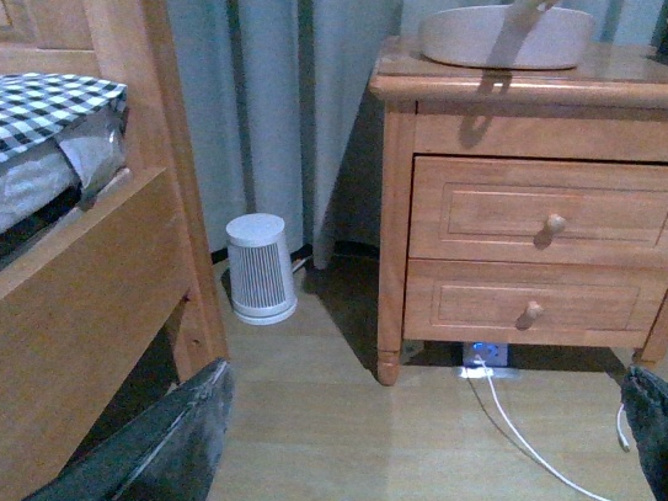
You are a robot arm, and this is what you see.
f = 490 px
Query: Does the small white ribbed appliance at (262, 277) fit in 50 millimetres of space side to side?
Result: No
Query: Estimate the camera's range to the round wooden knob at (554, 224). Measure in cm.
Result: About 65.6 centimetres
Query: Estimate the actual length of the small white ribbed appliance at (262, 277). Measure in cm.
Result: About 21.2 centimetres
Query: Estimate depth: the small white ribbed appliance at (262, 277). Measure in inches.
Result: About 35.3 inches
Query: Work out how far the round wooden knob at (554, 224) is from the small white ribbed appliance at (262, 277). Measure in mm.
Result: About 514 millimetres
